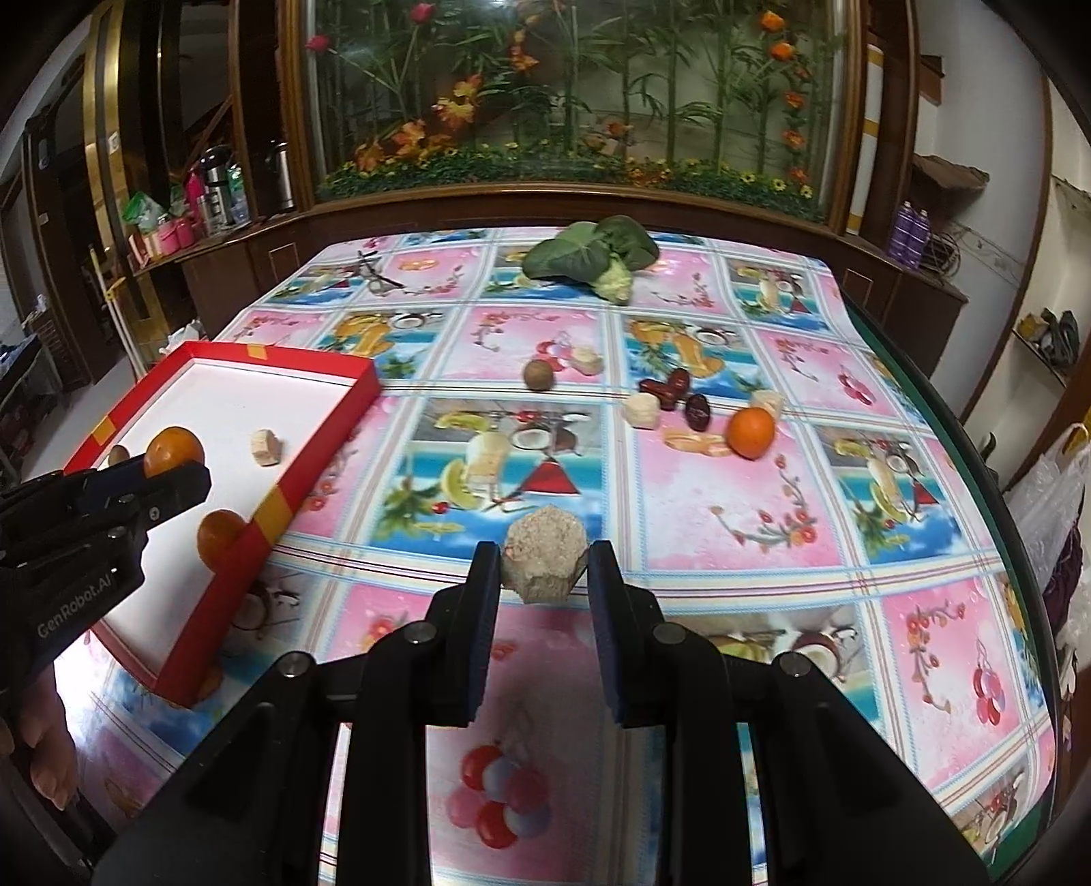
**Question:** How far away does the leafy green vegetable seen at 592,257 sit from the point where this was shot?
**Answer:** 37.3 cm

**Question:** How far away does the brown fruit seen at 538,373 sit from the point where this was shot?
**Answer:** 27.5 cm

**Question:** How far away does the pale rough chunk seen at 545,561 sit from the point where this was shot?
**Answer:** 11.5 cm

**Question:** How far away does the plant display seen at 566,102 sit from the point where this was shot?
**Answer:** 89.3 cm

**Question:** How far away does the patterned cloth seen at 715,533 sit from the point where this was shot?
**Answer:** 20.2 cm

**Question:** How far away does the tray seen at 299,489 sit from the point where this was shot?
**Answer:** 20.9 cm

